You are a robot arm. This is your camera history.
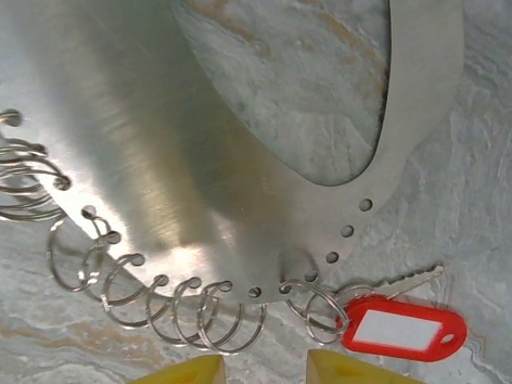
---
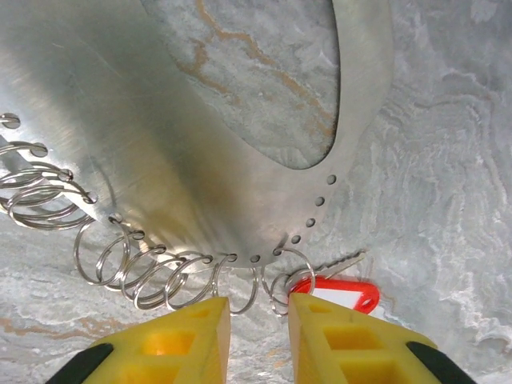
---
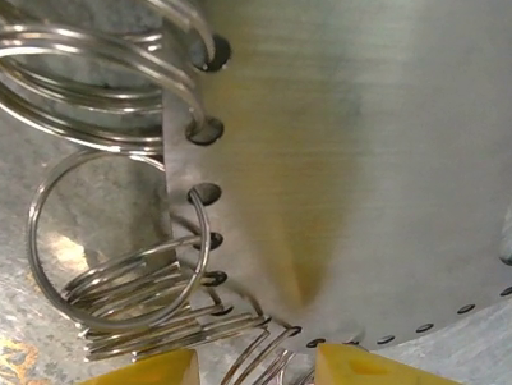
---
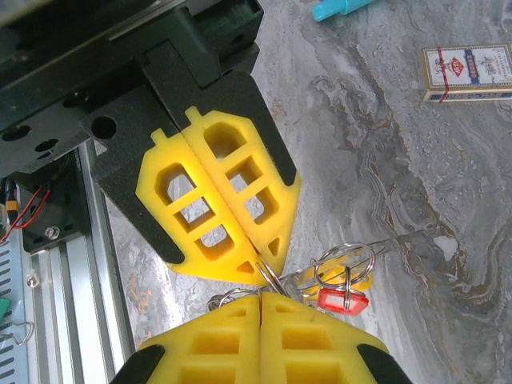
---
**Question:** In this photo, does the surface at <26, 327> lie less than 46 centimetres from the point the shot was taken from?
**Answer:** yes

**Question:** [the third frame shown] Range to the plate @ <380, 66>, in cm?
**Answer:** Around 5.7 centimetres.

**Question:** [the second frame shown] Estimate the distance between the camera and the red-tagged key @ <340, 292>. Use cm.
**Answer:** Approximately 14.4 centimetres.

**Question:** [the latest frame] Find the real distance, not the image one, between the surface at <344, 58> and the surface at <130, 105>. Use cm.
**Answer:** 34.5 centimetres or so.

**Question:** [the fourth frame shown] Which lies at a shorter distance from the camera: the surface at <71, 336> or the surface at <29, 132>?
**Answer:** The surface at <29, 132> is in front.

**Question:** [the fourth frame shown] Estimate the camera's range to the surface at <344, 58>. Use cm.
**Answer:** 36.8 centimetres from the camera.

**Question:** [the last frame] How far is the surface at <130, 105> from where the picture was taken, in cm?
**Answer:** Roughly 8.2 centimetres.

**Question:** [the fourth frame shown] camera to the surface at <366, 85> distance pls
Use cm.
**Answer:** It's 35.0 centimetres away.

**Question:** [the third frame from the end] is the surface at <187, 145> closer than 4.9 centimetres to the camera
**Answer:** no

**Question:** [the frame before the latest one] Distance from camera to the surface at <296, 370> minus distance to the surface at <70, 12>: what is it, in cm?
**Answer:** Roughly 6.6 centimetres farther from the camera.

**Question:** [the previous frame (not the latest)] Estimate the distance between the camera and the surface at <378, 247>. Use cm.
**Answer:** The surface at <378, 247> sits about 8.2 centimetres away.

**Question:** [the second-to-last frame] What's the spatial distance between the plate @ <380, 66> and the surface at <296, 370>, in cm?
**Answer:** Just about 8.1 centimetres.

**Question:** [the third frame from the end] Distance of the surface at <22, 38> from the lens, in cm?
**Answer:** 8.3 centimetres or so.

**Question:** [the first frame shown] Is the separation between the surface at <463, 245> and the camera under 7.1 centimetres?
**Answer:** no

